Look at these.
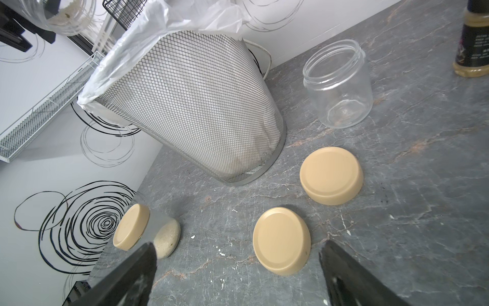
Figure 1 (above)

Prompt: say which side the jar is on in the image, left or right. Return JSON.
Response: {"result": "right"}

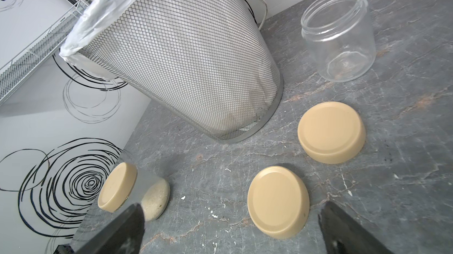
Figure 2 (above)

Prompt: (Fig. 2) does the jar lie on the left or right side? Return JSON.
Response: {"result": "right"}

